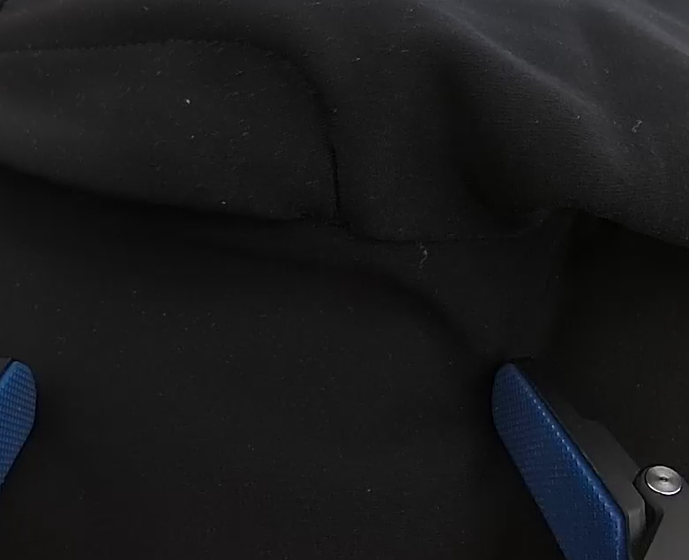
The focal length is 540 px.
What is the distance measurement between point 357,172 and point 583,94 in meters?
0.043

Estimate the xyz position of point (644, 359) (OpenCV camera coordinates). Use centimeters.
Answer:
(5.9, 1.7, 9.4)

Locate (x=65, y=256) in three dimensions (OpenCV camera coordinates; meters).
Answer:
(-0.056, -0.004, 0.101)

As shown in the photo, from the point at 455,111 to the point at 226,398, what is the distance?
6.2 centimetres

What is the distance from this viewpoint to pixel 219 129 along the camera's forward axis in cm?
9.5

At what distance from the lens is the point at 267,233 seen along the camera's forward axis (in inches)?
4.04

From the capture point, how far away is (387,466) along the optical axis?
0.285 feet

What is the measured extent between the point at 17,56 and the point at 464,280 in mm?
119

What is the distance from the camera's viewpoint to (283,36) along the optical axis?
0.092m

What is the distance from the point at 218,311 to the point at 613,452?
7.2cm

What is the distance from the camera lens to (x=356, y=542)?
0.266 ft

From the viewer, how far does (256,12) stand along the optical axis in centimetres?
9.4

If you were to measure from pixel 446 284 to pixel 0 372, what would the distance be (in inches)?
3.23

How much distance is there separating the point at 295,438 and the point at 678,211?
77mm

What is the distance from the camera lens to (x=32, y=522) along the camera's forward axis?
79 millimetres

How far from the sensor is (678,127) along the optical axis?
84 mm

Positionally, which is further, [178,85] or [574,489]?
[178,85]

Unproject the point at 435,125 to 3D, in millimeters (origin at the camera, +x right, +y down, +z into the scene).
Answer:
(16, -26, 89)

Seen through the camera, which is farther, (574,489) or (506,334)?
(506,334)

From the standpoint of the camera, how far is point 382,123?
0.296ft
